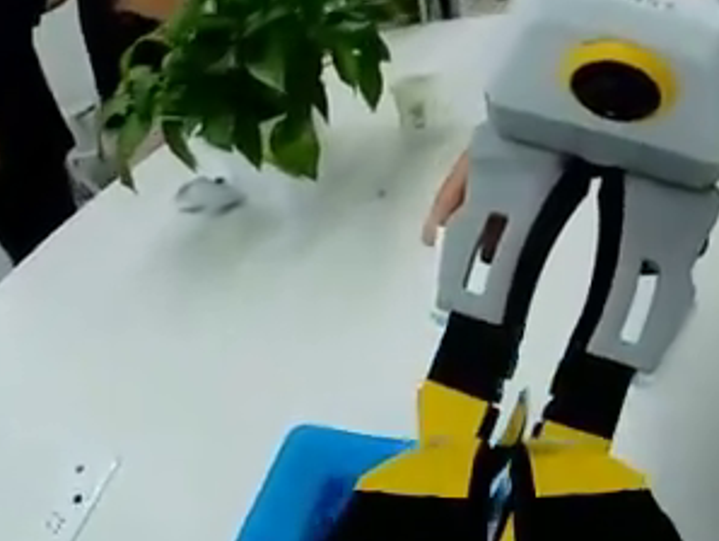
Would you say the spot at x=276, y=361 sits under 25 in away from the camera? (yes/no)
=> yes
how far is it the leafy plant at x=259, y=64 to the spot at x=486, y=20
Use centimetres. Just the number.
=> 126.8
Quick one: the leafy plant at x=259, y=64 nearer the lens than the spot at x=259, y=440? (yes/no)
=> no
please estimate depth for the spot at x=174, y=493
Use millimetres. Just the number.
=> 354
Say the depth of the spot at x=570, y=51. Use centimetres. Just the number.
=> 10.3
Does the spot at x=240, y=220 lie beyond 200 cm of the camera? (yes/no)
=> no
